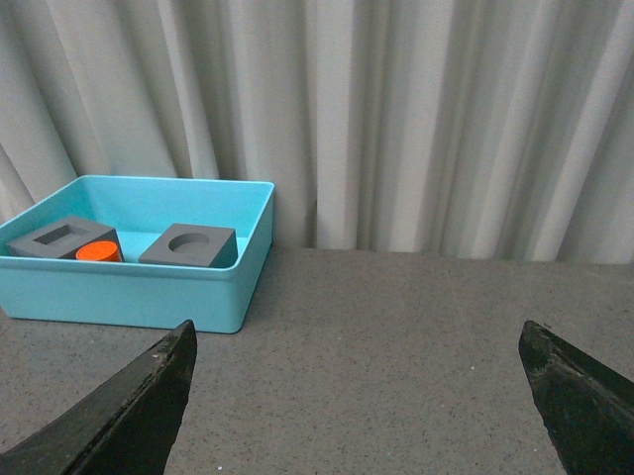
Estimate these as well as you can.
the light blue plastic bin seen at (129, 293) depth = 17.5 inches.
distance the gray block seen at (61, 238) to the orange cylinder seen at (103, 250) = 3.9 inches.
